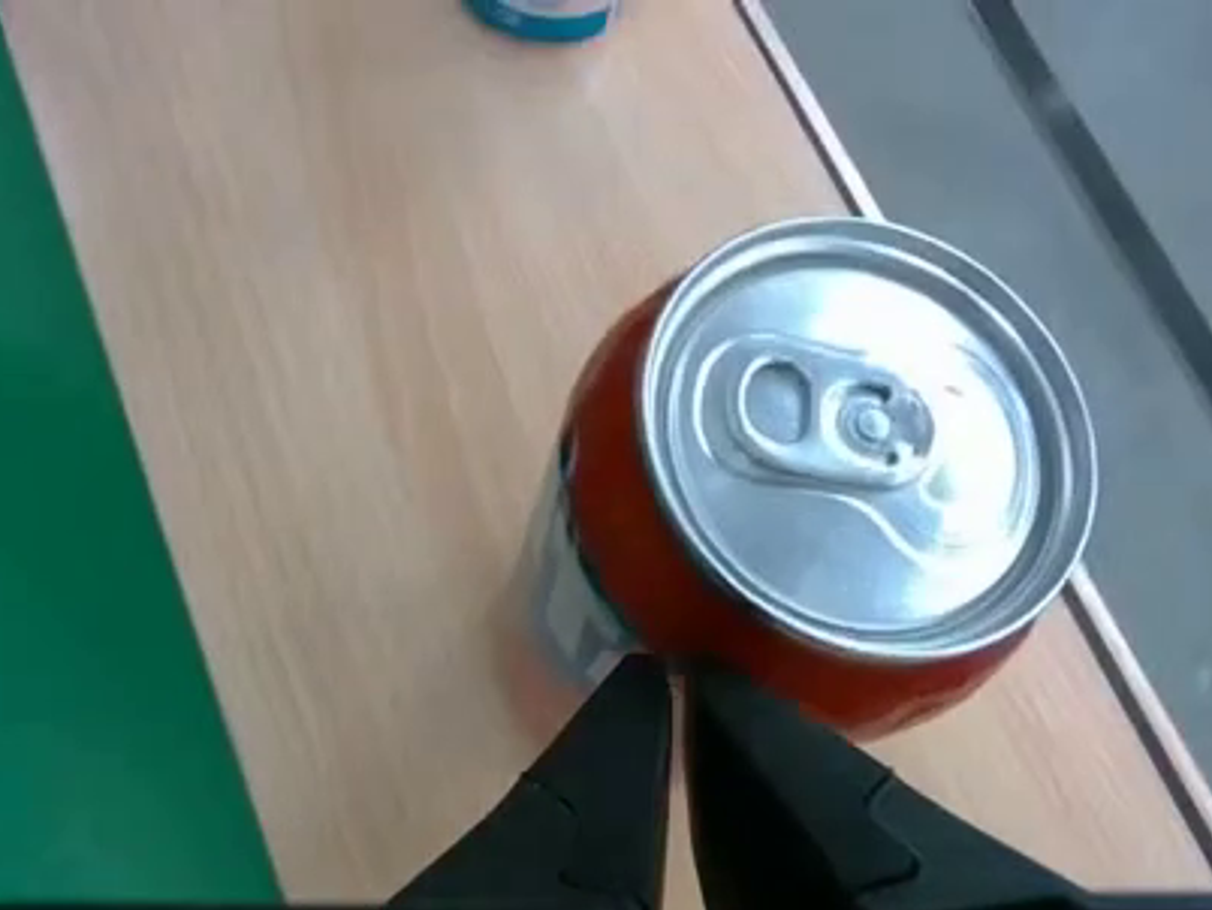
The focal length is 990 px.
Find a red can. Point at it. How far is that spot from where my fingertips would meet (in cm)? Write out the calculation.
Where the fingertips would meet: pixel (695, 709), depth ≈ 10.9 cm
Red can: pixel (818, 507), depth ≈ 10.7 cm
Ahead = object depth - fingertip depth = 10.7 - 10.9 = -0.2 cm
Right of the fingertips ≈ 1.3 cm
Down from the fingertips ≈ -2.2 cm
Distance = sqrt(ahead^2 + right^2 + down^2) = sqrt((-0.2)^2 + 1.3^2 + (-2.2)^2) = 2.6 cm
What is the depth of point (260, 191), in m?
0.244
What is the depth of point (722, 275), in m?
0.113
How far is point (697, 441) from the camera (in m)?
0.107
